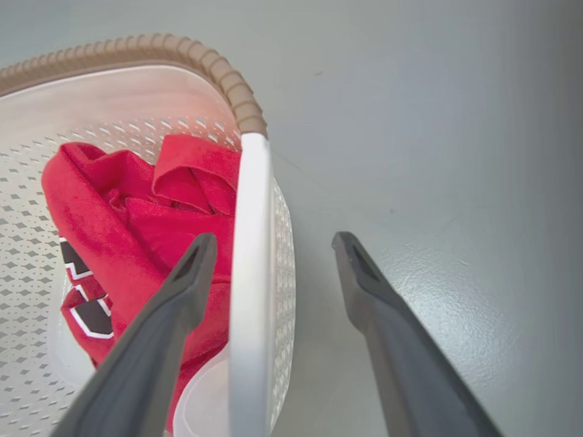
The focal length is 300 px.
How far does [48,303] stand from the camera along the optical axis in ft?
0.78

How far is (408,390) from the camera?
0.06m

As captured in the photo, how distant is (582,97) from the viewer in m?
0.20

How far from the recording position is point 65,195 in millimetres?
163

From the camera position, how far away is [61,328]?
0.777 feet

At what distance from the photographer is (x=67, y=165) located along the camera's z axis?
0.540ft

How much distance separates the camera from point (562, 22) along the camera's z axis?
0.22 metres

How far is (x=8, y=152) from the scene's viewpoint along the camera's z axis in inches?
7.25
